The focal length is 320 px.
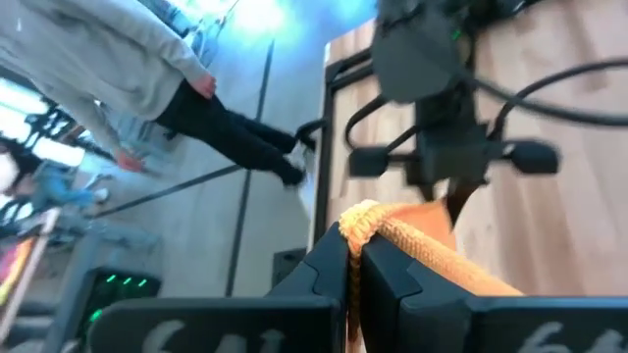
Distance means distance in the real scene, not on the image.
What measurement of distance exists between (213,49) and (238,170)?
7.177 feet

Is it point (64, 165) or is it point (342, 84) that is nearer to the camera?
point (342, 84)

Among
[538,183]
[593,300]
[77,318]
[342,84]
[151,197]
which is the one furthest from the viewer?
[151,197]

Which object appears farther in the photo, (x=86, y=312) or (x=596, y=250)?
(x=86, y=312)

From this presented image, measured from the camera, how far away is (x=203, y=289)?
2230mm

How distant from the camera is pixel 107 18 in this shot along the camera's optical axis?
1.021 metres

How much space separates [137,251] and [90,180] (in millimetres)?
1688

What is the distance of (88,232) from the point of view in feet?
8.062

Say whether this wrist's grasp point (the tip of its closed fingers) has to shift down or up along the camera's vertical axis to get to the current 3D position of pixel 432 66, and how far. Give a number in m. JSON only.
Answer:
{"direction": "up", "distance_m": 0.097}

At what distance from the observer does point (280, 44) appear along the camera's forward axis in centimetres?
292.0

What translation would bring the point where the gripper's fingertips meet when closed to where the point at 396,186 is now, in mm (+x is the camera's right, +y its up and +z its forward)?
(141, 6, 490)

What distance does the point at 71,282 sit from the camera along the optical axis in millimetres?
2253

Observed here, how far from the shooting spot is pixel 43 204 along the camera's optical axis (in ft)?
11.454

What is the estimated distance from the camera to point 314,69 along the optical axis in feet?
7.956

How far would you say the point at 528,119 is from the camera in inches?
19.61

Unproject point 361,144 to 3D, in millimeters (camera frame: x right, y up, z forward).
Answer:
(97, 77, 693)

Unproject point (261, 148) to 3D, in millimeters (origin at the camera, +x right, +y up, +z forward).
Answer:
(-282, 159, 1617)

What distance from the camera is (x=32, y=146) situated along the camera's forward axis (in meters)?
3.343

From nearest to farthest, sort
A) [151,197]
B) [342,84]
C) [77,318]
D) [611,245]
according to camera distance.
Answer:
[611,245] → [342,84] → [77,318] → [151,197]

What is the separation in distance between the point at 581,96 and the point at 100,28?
135.7 cm

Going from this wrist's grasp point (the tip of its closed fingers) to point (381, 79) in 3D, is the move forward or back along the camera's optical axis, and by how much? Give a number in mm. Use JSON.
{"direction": "forward", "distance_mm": 126}

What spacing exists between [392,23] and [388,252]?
0.195 meters

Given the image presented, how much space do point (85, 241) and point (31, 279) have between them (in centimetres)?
38.0

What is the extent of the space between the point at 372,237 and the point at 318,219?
0.584 metres

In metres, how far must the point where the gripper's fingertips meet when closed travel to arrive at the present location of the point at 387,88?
0.158

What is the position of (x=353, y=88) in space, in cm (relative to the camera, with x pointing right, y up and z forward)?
(9.0, 22.2, 77.5)

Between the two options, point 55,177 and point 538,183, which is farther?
point 55,177
